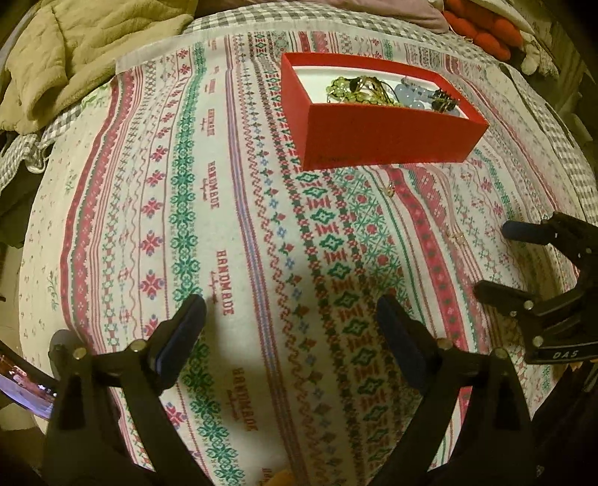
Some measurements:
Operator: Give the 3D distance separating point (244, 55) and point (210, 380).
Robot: Roughly 0.367 m.
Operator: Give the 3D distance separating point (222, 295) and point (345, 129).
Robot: Roughly 0.126 m.
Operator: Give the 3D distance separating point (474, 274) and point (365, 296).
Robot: Roughly 0.098 m.
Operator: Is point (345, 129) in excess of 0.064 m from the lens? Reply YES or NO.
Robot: YES.
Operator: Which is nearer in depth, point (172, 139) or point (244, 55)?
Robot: Point (172, 139).
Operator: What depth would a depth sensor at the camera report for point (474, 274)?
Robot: Roughly 0.133 m.
